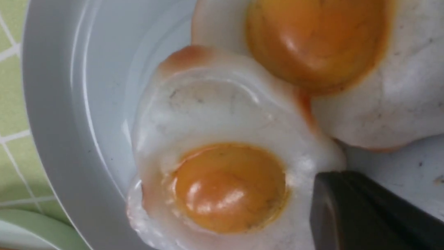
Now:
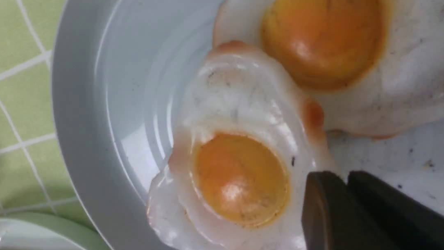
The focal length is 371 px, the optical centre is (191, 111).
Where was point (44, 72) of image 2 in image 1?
[17, 66]
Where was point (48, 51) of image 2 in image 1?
[18, 44]
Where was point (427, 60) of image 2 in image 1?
[437, 63]
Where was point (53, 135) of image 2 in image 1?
[30, 132]
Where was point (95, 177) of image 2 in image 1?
[74, 179]
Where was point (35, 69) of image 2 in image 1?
[8, 62]
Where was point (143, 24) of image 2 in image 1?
[116, 16]
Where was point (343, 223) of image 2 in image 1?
on the gripper
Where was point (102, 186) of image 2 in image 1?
[82, 189]
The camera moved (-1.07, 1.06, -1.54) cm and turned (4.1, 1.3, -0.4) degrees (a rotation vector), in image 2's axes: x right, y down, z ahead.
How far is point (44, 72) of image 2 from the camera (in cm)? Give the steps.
Match in image 1: (17, 66)
Lens distortion: small
Corrected for the turn = (17, 66) rotated by (-4.1, -1.3, 0.4) degrees = (8, 91)
Parallax in x = 8 − 44 = -36 px
Pixels from centre = 8 − 191 = -183 px
Depth = (focal length × move right − pixels from centre × move ahead) ÷ parallax = (371 × (-1.07) − (-183) × (-1.54)) ÷ (-36) = (-396.97 − 281.82) ÷ (-36) = -678.79 ÷ (-36) = 18.9 cm
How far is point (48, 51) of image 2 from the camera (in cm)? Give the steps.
Match in image 1: (18, 44)
Lens distortion: small
Corrected for the turn = (18, 44) rotated by (-4.1, -1.3, 0.4) degrees = (10, 69)
Parallax in x = 10 − 48 = -38 px
Pixels from centre = 10 − 191 = -181 px
Depth = (focal length × move right − pixels from centre × move ahead) ÷ parallax = (371 × (-1.07) − (-181) × (-1.54)) ÷ (-38) = (-396.97 − 278.74) ÷ (-38) = -675.71 ÷ (-38) = 17.8 cm
